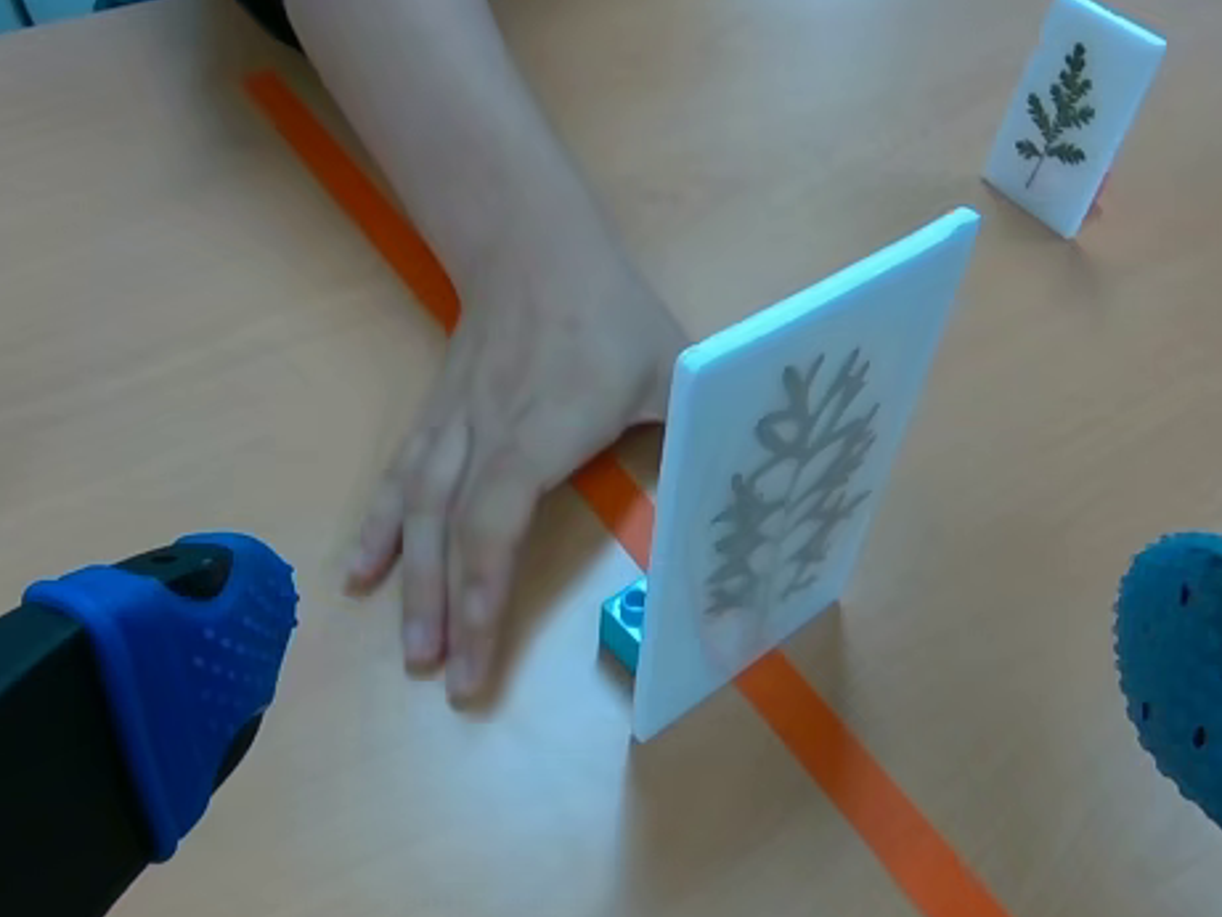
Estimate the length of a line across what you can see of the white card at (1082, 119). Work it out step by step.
Actual size: about 5.3 cm
Edge pixels: (1017, 88), (1122, 139)
Apparent size = sqrt((1122 - 1017)^2 + (139 - 88)^2) = 117 px
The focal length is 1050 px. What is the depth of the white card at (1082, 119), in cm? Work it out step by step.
Depth = focal length * actual size / apparent size = 1050 * 5.3 / 117 = 47.6 cm
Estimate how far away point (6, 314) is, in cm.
39.7
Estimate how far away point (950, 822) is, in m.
0.301
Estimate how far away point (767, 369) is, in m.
0.216
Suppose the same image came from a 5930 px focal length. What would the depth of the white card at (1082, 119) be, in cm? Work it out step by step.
Depth = focal length * actual size / apparent size = 5930 * 5.3 / 117 = 268.6 cm
